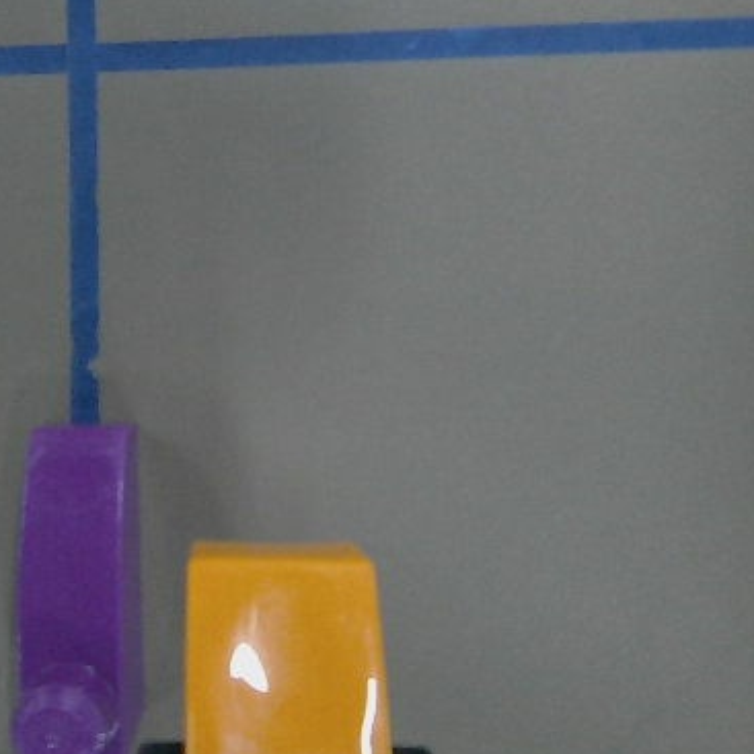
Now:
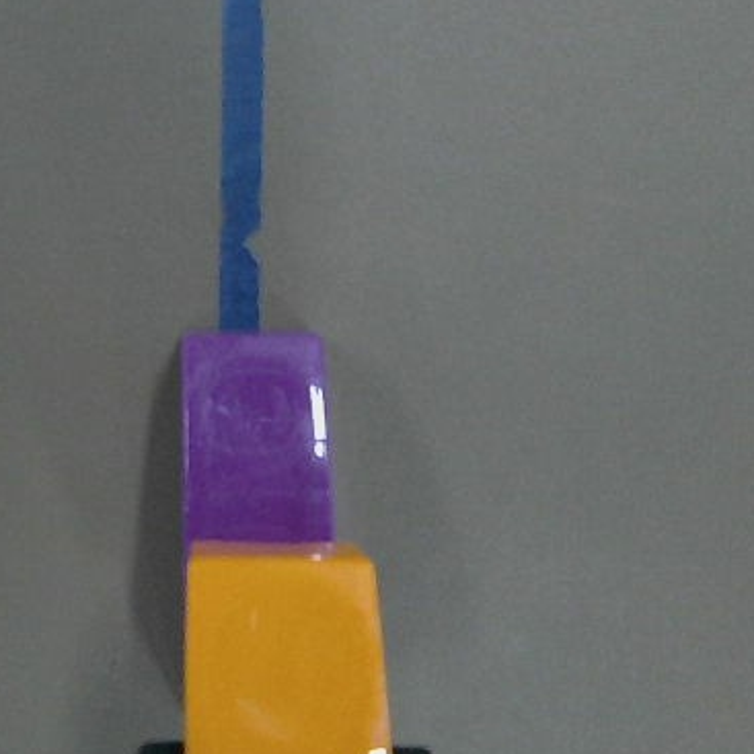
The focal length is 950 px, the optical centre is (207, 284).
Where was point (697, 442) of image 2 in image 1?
[423, 512]
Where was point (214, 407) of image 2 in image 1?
[46, 480]
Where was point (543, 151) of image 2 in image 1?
[301, 295]
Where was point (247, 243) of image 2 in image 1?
[89, 365]
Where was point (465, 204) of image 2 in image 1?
[245, 335]
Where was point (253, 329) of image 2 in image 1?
[93, 428]
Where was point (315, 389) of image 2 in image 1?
[114, 474]
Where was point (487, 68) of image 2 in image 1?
[259, 237]
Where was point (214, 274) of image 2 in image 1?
[65, 388]
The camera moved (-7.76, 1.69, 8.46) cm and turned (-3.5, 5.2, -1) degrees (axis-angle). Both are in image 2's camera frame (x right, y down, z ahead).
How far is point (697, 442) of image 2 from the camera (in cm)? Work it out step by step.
Match in image 1: (423, 512)
Lens distortion: small
Without the rotation = (423, 512) rotated by (3.5, -5.2, 1) degrees = (328, 451)
Parallax in x = 328 - 697 = -369 px
Pixels from centre = 328 - 207 = 121 px
Depth = (focal length × move right - pixels from centre × move ahead) / parallax = (950 × (-7.76) - 121 × 8.46) / (-369) = (-7372 - 1023.66) / (-369) = -8395.66 / (-369) = 22.8 cm
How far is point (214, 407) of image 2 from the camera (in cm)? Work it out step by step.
Match in image 1: (46, 480)
Lens distortion: small
Without the rotation = (46, 480) rotated by (3.5, -5.2, 1) degrees = (-45, 420)
Parallax in x = -45 - 214 = -259 px
Pixels from centre = -45 - 207 = -252 px
Depth = (focal length × move right - pixels from centre × move ahead) / parallax = (950 × (-7.76) - (-252) × 8.46) / (-259) = (-7372 - (-2131.92)) / (-259) = -5240.08 / (-259) = 20.2 cm
